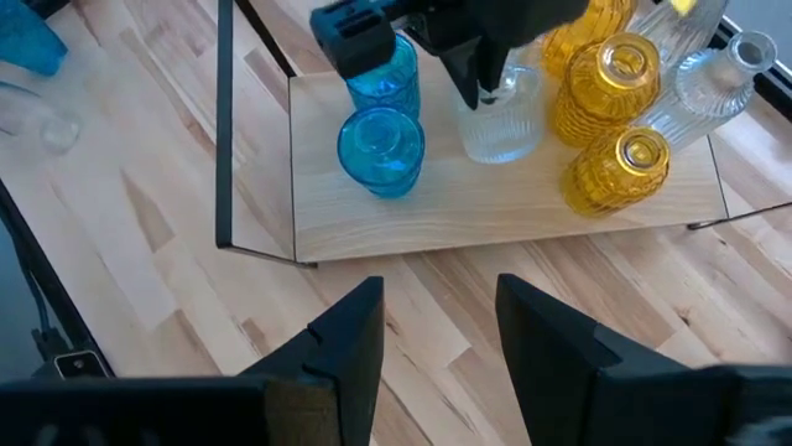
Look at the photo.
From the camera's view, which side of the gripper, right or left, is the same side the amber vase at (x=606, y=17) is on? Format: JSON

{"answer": "right"}

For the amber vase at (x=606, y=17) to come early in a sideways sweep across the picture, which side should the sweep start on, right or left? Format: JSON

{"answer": "right"}

